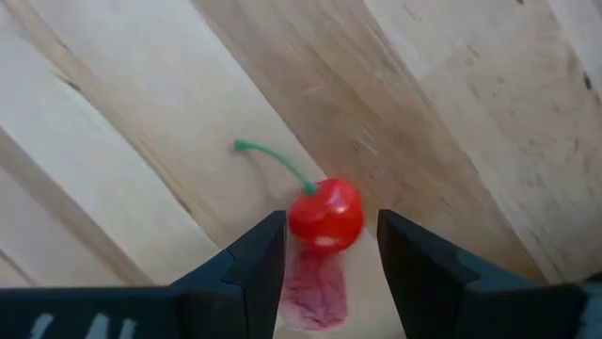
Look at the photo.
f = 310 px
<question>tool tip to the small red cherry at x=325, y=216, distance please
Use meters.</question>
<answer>Approximately 0.006 m</answer>
